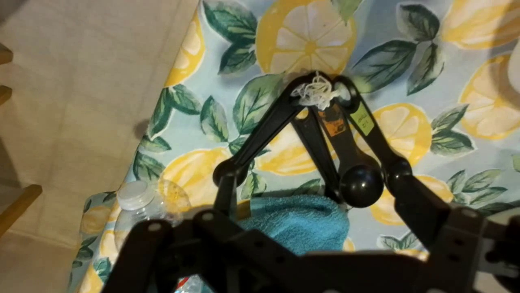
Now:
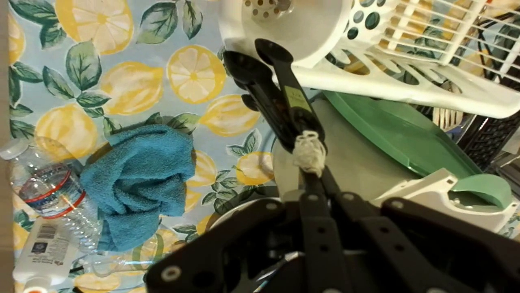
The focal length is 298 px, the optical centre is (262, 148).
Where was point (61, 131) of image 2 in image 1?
[193, 178]
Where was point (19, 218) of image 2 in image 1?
[99, 265]
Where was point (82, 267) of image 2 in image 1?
out of view
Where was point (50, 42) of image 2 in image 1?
[231, 66]
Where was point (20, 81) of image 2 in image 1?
[173, 109]
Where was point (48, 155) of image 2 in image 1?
[164, 203]
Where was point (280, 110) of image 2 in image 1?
moved
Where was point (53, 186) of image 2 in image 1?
hidden
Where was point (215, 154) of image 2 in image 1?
[362, 242]
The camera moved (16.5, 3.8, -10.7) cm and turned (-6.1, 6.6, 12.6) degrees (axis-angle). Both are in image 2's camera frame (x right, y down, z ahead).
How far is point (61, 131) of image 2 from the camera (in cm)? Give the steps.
Match in image 1: (193, 178)
Lens distortion: small
Corrected for the turn = (193, 178) rotated by (6.1, -6.6, -12.6) degrees = (162, 165)
Shift in x = 162 − 61 = 101 px
Pixels from centre = 162 − 262 = -100 px
Depth = (focal length × move right − pixels from centre × move ahead) ÷ shift = (298 × 16.5 − (-100) × (-10.7)) ÷ 101 = (4917 − 1070) ÷ 101 = 3847 ÷ 101 = 38.1 cm
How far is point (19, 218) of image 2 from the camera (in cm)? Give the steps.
Match in image 1: (99, 265)
Lens distortion: small
Corrected for the turn = (99, 265) rotated by (6.1, -6.6, -12.6) degrees = (88, 273)
Shift in x = 88 − 19 = 69 px
Pixels from centre = 88 − 262 = -174 px
Depth = (focal length × move right − pixels from centre × move ahead) ÷ shift = (298 × 16.5 − (-174) × (-10.7)) ÷ 69 = (4917 − 1861.8) ÷ 69 = 3055.2 ÷ 69 = 44.3 cm
